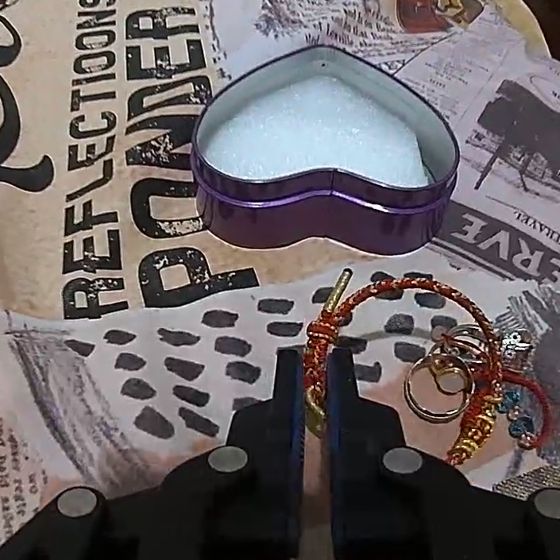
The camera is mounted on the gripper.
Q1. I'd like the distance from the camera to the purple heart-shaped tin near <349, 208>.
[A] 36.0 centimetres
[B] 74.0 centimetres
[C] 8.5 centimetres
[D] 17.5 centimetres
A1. [D] 17.5 centimetres

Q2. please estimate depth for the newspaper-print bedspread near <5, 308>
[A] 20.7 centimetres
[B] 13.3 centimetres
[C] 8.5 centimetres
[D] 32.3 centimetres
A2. [B] 13.3 centimetres

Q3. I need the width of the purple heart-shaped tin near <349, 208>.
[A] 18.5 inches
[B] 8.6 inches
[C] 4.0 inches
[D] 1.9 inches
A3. [C] 4.0 inches

